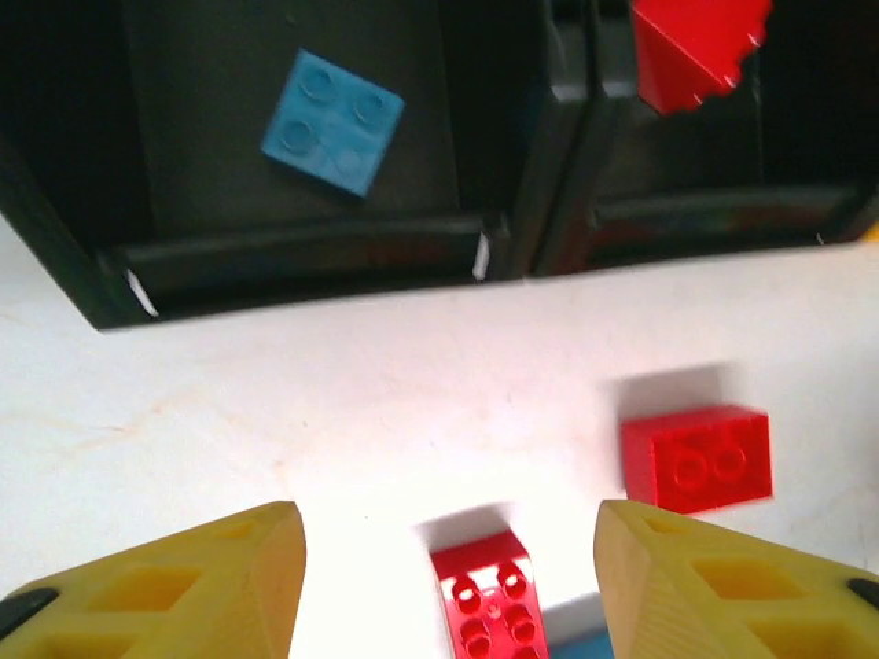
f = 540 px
Would a person carrying the studs-up red brick at (482, 604) over to the blue brick at (334, 121) have to move it toward the right or the left side of the photo?
left
Fingers open to 2 centimetres. Is the blue brick at (334, 121) too wide for them? Write 1 for yes and 0 for no.
1
Tell me whether the studs-up red brick at (482, 604) needs to go down or up in the image to reach the blue brick at (334, 121).
up
